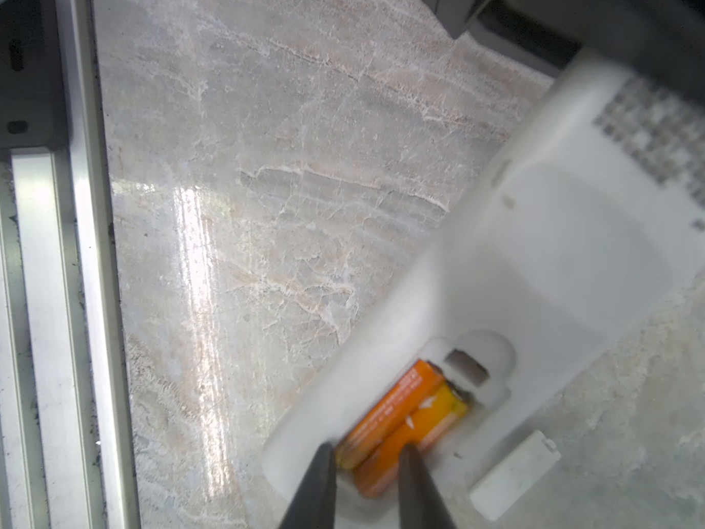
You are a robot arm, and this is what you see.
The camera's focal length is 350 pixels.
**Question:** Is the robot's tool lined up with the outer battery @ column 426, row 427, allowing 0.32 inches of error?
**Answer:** no

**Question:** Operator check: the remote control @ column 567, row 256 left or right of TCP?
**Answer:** right

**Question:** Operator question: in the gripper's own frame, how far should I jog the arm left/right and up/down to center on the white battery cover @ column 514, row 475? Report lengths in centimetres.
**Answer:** 9.5 to the right, then 12.0 down

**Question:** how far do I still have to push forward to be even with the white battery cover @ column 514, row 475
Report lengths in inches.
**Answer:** 3.0

